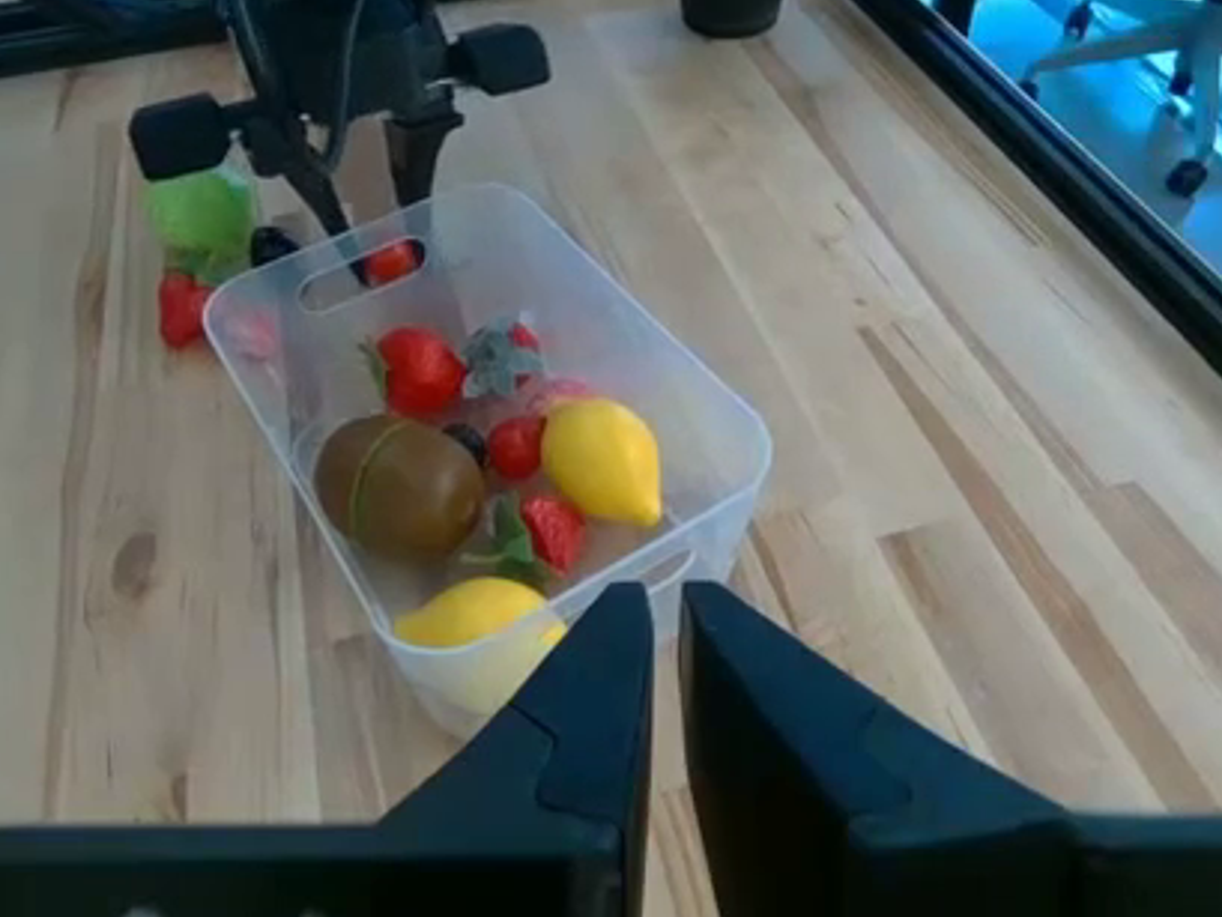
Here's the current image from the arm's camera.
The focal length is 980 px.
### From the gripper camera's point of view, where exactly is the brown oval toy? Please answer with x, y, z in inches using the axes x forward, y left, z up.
(14.0, 2.6, -0.4)

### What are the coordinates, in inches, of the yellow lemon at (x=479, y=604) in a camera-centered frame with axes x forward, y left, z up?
(11.8, 1.2, -1.8)

